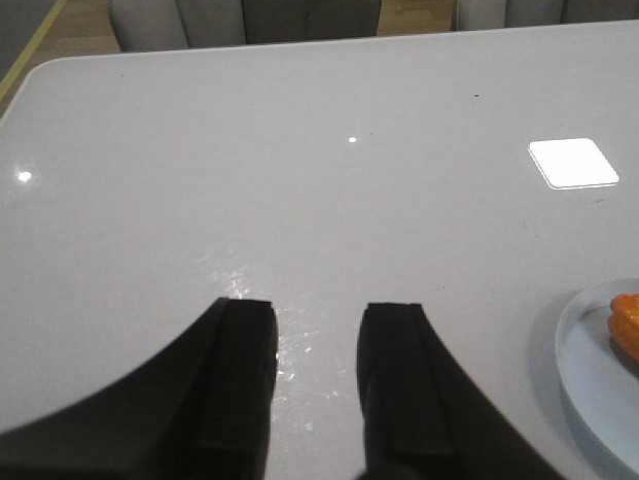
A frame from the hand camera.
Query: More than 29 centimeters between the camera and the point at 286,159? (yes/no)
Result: yes
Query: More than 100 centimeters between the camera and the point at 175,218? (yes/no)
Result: no
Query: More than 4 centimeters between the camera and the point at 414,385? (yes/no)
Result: yes
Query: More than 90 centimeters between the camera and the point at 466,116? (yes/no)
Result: no
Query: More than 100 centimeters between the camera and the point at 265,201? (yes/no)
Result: no
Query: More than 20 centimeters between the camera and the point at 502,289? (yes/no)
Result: yes
